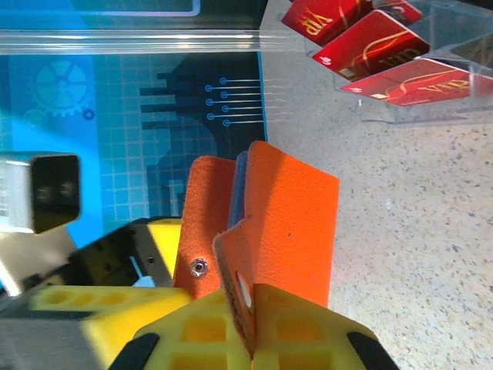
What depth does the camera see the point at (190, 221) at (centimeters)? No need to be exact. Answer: 13 centimeters from the camera.
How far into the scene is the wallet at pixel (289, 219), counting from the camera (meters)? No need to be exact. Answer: It's roughly 0.14 meters from the lens.
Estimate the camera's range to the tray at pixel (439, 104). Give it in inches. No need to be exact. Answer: Maybe 8 inches.
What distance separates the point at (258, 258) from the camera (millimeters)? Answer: 122 millimeters, roughly.
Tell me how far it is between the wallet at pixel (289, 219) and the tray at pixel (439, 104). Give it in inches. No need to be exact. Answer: approx 5 inches
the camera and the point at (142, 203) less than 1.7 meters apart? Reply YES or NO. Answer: YES
